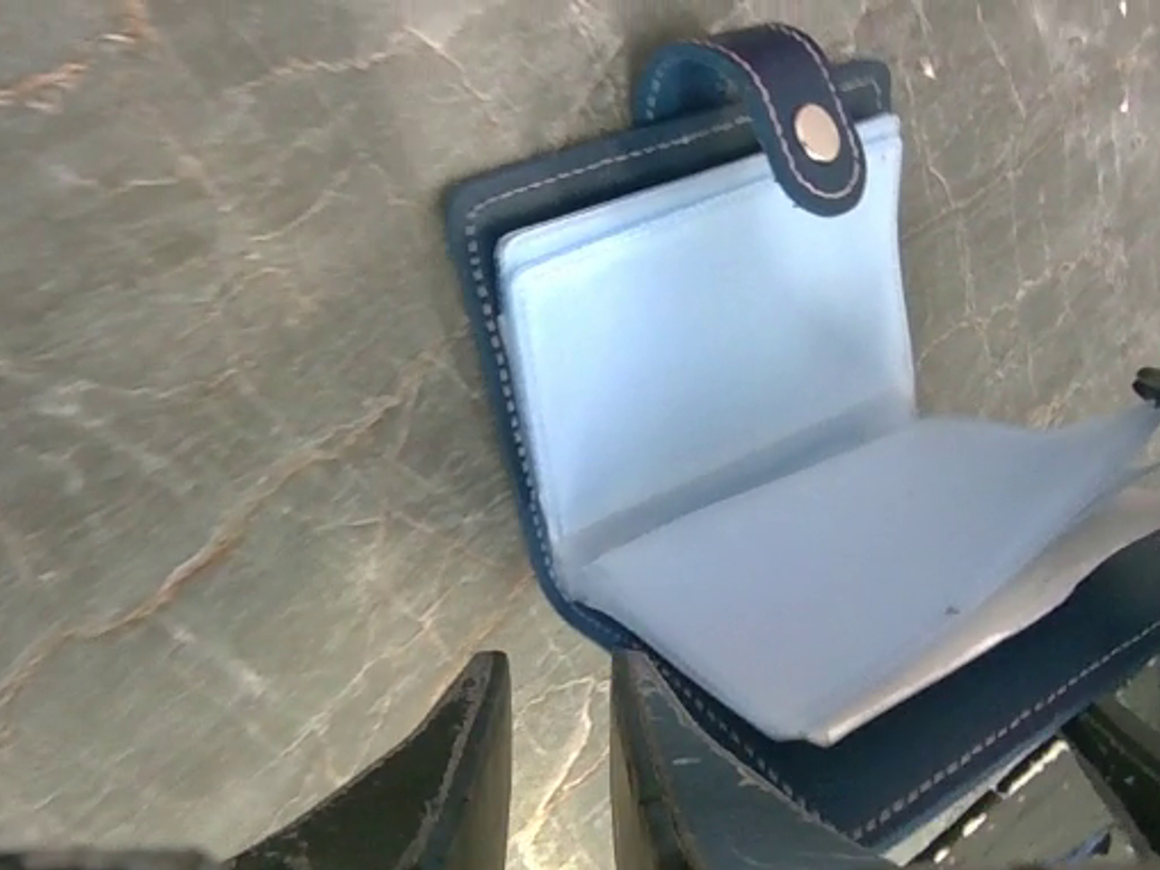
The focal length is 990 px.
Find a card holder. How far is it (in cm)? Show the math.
Pixel: (800, 537)
Edges: (595, 142), (1021, 748)
Size in the image = √((1021 - 595)² + (748 - 142)²) = 741 px
Real size ≈ 12.1 cm
Depth = focal length · real size / size in the image = 990 · 12.1 / 741 = 16.2 cm
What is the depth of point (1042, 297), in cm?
25.9
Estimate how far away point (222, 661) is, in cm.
16.6
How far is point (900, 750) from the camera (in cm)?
14.8
